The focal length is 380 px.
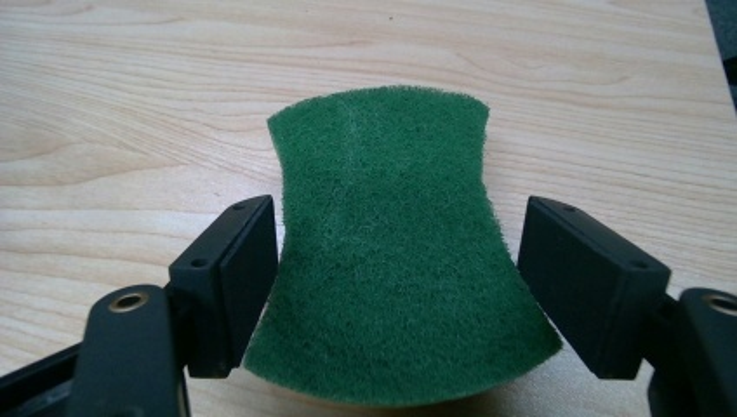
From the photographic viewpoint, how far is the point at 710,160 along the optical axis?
0.150m

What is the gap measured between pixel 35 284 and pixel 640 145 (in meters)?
0.240

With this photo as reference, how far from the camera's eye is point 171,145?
0.167 metres

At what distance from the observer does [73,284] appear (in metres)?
0.134

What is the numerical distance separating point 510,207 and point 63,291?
16.5 centimetres

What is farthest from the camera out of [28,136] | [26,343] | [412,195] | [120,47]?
[120,47]

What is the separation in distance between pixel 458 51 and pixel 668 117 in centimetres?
9.8

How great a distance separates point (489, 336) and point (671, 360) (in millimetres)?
32

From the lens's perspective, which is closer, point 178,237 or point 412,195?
point 412,195

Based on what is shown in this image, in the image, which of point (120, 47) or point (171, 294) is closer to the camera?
point (171, 294)

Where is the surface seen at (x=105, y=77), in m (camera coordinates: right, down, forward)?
(-0.136, -0.069, 0.194)

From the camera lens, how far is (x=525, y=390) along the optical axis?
111 millimetres

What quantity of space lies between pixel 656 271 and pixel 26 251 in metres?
0.196

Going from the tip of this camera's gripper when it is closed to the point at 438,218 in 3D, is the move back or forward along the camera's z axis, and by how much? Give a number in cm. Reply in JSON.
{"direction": "back", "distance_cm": 1.7}

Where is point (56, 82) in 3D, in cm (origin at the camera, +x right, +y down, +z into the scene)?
(-16.1, -6.6, 19.4)

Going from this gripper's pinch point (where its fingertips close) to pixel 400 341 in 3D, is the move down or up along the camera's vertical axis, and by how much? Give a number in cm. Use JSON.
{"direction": "down", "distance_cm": 2.1}

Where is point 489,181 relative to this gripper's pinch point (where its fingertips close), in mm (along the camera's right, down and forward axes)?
(39, -19, 37)

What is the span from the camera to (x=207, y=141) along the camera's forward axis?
16.7 centimetres

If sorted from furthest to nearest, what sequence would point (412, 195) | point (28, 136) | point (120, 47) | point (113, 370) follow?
point (120, 47) > point (28, 136) > point (412, 195) > point (113, 370)

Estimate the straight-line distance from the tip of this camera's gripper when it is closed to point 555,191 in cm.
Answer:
7.4

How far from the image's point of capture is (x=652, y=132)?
0.159 metres

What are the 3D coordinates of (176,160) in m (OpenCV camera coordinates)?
(-0.082, -0.021, 0.162)

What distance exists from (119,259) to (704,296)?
0.167 metres

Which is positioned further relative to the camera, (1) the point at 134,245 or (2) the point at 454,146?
(1) the point at 134,245

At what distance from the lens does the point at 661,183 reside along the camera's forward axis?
145mm

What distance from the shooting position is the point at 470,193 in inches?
3.96

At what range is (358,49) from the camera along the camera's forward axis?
196 millimetres
